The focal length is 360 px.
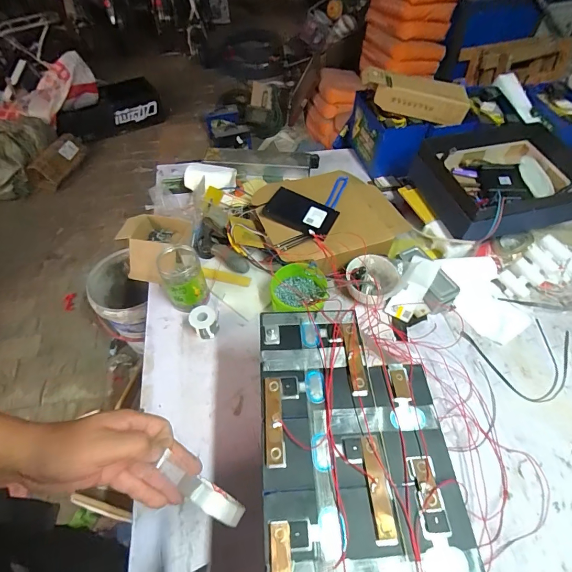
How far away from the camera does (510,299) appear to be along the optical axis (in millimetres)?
806

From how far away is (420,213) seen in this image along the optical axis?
36.84 inches

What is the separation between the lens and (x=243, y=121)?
7.782 feet

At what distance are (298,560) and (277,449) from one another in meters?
0.108

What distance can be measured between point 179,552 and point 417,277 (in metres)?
0.647

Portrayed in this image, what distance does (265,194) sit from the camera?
2.984 ft

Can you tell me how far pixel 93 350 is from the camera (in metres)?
1.582

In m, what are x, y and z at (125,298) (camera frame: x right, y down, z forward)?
(-0.703, 0.054, 1.583)

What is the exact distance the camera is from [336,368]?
0.502 metres

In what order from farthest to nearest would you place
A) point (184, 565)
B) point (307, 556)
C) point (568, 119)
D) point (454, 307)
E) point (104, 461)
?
point (568, 119) → point (454, 307) → point (184, 565) → point (307, 556) → point (104, 461)

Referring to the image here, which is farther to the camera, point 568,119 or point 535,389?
point 568,119

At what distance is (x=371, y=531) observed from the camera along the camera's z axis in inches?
15.28

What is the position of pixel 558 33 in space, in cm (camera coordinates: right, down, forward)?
(148.2, -137.1, 196.5)

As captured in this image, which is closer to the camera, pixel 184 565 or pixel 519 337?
pixel 184 565

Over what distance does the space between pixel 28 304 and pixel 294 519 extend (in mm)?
1997

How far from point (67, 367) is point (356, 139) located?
150.1 centimetres

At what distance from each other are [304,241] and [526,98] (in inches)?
33.25

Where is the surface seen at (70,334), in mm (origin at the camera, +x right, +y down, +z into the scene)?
(-1009, 229, 1691)

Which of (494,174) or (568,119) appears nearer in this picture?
(494,174)

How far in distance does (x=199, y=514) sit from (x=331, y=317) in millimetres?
372

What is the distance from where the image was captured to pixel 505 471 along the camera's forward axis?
2.000 ft

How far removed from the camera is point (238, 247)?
0.848m

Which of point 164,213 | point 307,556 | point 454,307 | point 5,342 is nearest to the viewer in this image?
point 307,556
